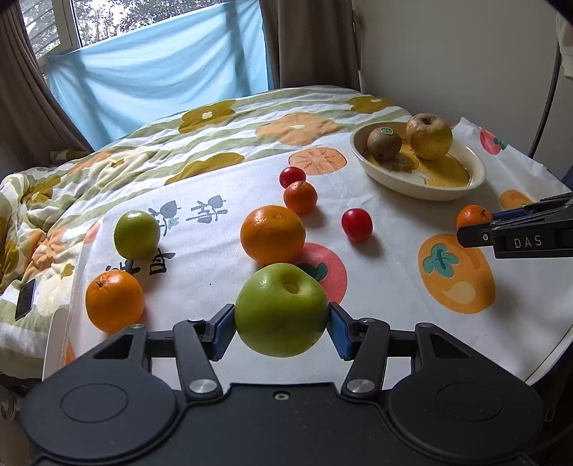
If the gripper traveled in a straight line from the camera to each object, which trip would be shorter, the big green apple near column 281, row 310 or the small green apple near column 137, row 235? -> the big green apple
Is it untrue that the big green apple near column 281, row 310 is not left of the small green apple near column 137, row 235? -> no
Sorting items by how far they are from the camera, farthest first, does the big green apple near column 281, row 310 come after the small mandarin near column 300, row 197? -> yes
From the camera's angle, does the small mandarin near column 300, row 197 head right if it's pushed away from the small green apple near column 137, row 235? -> yes
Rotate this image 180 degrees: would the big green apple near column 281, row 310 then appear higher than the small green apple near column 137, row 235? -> yes
